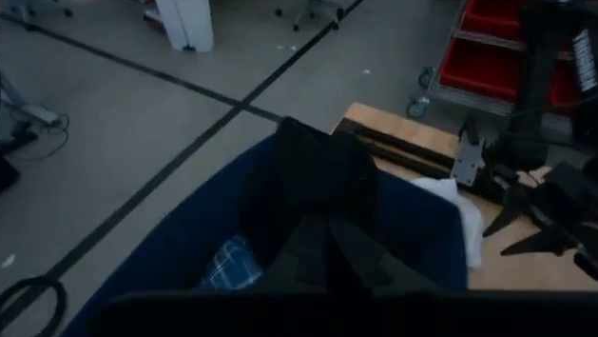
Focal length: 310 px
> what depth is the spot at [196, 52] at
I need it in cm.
270.6 centimetres
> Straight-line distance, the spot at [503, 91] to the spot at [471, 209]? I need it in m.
1.320 metres
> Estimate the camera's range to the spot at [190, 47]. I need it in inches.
107.1 inches
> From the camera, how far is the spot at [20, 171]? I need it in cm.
173.8 centimetres
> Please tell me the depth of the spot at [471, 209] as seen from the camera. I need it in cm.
65.2 centimetres
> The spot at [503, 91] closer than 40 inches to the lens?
No
